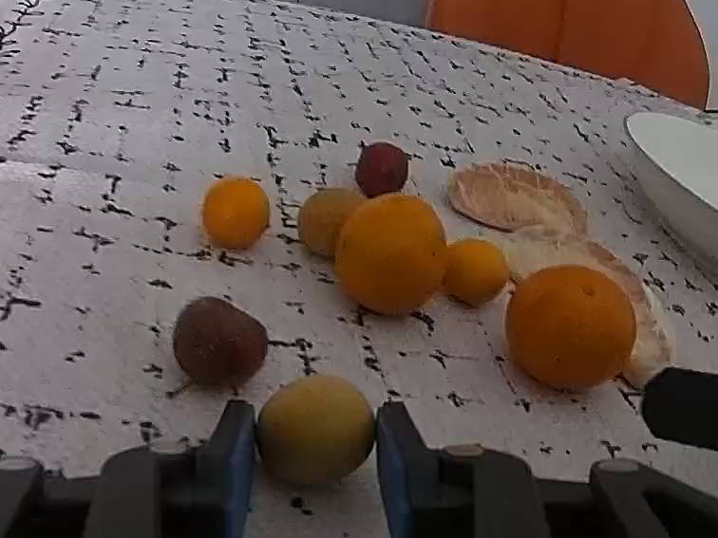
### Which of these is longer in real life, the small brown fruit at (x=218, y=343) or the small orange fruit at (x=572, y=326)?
small orange fruit

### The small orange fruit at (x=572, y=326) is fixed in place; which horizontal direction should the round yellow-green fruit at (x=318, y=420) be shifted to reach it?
right

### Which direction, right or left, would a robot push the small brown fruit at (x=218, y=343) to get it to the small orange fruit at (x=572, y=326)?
right

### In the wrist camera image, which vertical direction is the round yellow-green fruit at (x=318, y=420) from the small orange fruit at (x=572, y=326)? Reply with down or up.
down

